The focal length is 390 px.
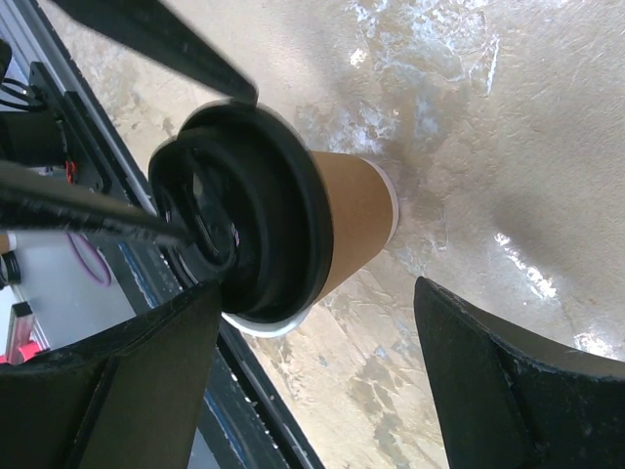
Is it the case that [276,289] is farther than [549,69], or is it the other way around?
[549,69]

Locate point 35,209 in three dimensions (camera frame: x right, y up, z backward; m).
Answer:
(-0.071, 0.008, -0.095)

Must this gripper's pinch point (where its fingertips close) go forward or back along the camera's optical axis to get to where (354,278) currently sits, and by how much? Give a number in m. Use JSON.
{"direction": "forward", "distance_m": 0.101}

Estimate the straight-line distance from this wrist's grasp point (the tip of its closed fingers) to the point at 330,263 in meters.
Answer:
0.017

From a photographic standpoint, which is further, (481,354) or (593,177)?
(593,177)

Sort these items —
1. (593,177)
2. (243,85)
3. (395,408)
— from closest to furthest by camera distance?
(243,85) → (593,177) → (395,408)

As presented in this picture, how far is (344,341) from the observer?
0.269 m

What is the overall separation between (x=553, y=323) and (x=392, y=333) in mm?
91

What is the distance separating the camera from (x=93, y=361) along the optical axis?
69mm

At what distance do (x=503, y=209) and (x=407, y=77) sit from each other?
0.083 metres

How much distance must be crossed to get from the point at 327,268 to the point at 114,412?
0.080m

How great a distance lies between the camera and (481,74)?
177mm

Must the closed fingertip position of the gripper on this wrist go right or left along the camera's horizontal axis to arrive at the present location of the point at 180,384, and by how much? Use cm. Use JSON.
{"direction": "left", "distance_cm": 3.7}

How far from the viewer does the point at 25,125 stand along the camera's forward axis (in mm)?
416

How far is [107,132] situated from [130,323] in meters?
0.391

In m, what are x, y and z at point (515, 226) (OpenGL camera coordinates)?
(0.093, 0.007, -0.183)

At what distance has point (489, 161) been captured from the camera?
183mm

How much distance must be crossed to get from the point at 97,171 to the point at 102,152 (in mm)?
21

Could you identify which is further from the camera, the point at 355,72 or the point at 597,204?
the point at 355,72

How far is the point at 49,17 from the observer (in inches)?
17.14

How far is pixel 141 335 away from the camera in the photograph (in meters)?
0.088

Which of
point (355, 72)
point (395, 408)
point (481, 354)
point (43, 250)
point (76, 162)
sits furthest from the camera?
point (43, 250)

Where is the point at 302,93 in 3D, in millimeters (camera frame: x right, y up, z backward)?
(-11, 93, -242)

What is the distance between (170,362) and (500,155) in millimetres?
164

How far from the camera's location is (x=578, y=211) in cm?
16.6

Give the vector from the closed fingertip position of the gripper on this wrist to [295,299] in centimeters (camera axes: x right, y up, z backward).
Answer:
(-0.8, -0.3, 1.0)

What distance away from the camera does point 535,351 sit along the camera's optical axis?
7.6 centimetres
